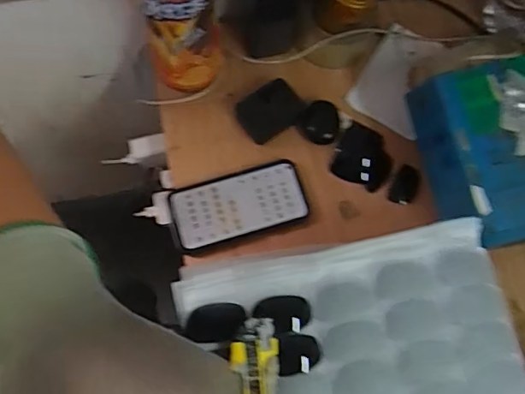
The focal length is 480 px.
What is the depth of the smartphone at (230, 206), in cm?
57.5
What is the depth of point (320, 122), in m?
0.598
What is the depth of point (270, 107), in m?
0.599
